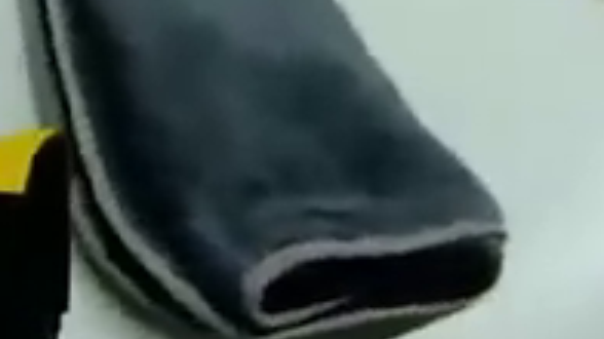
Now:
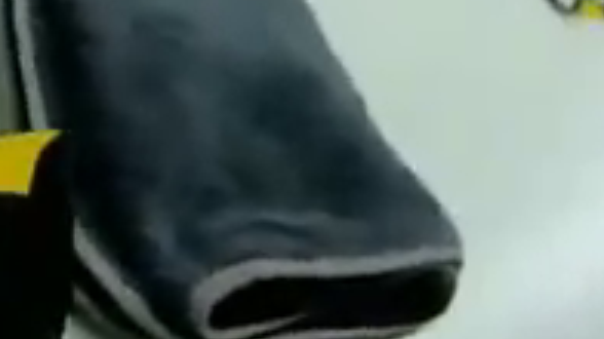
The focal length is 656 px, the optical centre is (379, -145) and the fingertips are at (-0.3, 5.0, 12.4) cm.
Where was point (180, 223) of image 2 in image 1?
[225, 214]
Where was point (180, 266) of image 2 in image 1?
[229, 255]
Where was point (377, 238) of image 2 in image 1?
[417, 217]
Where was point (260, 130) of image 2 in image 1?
[294, 123]
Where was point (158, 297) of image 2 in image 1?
[211, 286]
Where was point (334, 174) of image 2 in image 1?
[371, 158]
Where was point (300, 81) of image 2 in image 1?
[330, 74]
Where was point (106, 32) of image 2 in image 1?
[137, 41]
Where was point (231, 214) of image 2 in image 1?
[274, 204]
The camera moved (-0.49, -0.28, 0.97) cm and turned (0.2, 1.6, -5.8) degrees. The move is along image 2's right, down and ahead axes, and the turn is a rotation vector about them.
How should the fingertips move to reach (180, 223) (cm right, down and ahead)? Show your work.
Same point in image 1: (225, 214)
Lens distortion: too large to triangulate
Estimated depth ~ 16.7 cm
Right of the camera ~ -5.9 cm
Down from the camera ~ 11.0 cm
From the fingertips = (right, down, depth) - fingertips = (-5.9, 11.0, 16.7) - (-0.3, 5.0, 12.4) = (-5.6, 6.0, 4.3) cm
Would the fingertips close on that exact spot? no
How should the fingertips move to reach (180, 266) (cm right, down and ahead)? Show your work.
Same point in image 1: (229, 255)
Lens distortion: too large to triangulate
Estimated depth ~ 15.1 cm
Right of the camera ~ -5.6 cm
Down from the camera ~ 11.5 cm
From the fingertips = (right, down, depth) - fingertips = (-5.6, 11.5, 15.1) - (-0.3, 5.0, 12.4) = (-5.3, 6.5, 2.7) cm
Would the fingertips close on that exact spot? no
